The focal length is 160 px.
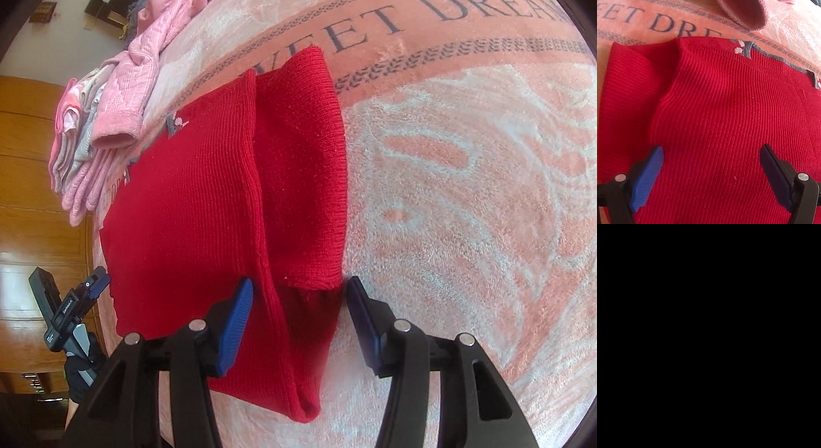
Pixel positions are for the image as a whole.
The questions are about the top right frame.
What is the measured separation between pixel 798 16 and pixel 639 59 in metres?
0.52

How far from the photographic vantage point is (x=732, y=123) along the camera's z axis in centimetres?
15.2

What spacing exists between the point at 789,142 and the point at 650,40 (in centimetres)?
21.8

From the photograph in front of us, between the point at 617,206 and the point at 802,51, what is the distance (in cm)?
39.8

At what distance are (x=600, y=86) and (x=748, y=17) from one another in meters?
0.26

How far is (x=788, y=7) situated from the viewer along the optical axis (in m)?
0.39

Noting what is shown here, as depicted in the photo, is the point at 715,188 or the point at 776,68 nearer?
the point at 715,188

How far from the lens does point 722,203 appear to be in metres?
0.13

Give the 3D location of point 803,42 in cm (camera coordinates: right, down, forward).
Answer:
(24.6, -17.8, 31.5)

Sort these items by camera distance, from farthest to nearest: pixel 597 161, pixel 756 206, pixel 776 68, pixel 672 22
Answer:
pixel 776 68 → pixel 672 22 → pixel 756 206 → pixel 597 161

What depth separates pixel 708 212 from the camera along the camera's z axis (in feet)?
0.41

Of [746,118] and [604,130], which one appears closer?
[604,130]

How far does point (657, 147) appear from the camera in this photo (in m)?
0.11

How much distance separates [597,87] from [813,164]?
0.28 meters

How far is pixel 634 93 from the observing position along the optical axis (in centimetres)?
14.2

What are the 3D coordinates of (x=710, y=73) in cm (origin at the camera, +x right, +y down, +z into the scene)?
(0.1, -4.2, 16.6)

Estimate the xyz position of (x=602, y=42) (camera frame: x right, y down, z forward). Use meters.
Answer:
(-0.142, -0.090, 0.155)

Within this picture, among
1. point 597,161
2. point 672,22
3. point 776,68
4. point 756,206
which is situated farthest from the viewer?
point 776,68

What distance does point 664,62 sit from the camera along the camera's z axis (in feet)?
0.55

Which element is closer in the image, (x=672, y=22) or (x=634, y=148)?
(x=634, y=148)

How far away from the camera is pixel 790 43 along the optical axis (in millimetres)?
282

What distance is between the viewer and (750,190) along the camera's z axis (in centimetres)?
13.8

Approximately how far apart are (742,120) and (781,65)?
144 millimetres
